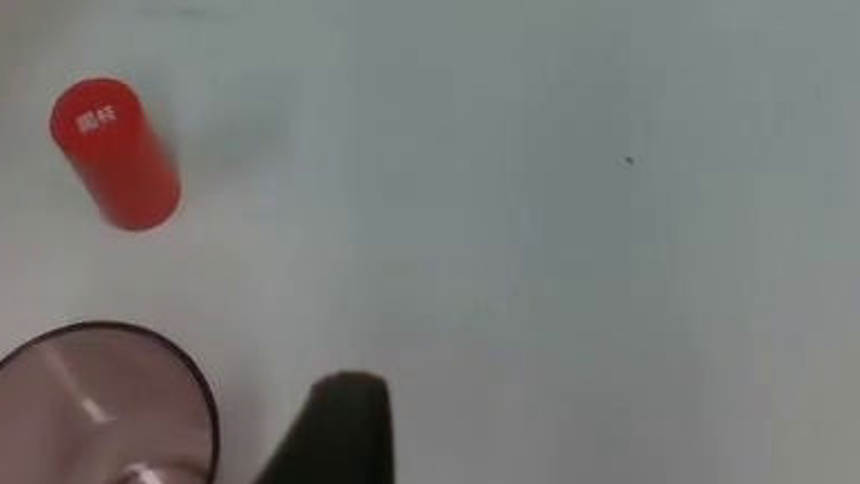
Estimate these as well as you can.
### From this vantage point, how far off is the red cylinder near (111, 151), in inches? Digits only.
16.9

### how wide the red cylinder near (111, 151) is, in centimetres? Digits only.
2.7

